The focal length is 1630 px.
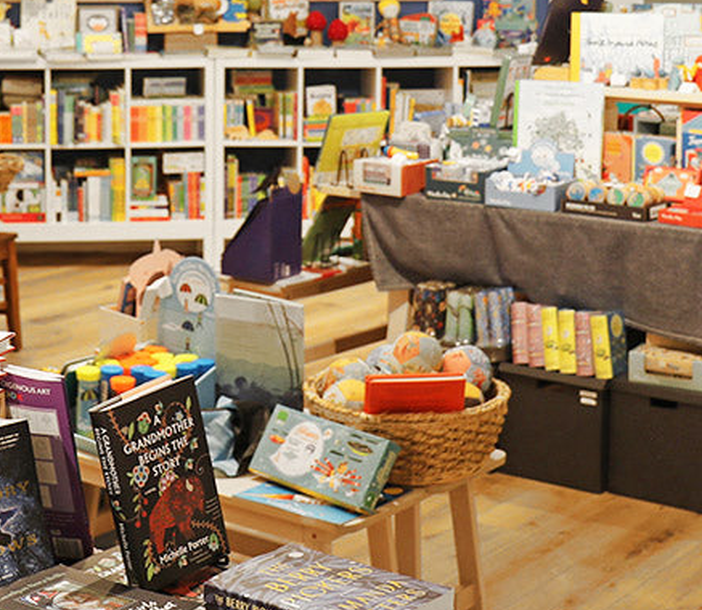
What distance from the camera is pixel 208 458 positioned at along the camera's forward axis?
245 cm

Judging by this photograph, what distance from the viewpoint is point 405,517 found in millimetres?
3557

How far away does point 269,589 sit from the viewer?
2279 mm

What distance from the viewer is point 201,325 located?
3.44 meters

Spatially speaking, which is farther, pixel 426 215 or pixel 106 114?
pixel 106 114

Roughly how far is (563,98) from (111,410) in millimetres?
3610

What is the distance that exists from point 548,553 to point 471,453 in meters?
1.62

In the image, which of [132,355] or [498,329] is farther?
[498,329]

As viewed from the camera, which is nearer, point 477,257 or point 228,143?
point 477,257

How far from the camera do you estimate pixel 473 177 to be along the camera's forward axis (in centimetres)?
560

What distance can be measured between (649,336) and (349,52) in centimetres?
409

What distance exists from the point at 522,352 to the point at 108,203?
3.95 metres

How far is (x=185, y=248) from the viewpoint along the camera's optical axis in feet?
29.8

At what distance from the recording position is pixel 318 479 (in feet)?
10.3

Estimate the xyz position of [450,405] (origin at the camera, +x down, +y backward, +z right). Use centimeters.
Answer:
(21, -342, 21)

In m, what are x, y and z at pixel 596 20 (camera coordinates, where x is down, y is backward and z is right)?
(-1.00, -5.73, 0.86)

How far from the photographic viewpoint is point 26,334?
24.1 ft

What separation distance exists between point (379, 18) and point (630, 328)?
14.4 feet

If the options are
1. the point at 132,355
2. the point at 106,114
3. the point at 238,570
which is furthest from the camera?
the point at 106,114

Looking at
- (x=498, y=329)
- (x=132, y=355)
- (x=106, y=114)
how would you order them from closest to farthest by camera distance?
(x=132, y=355) → (x=498, y=329) → (x=106, y=114)

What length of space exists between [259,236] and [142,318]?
4.32 ft

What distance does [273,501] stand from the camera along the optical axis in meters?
3.13

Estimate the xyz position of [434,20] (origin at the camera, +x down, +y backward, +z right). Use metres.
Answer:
(-1.66, -9.43, 0.49)
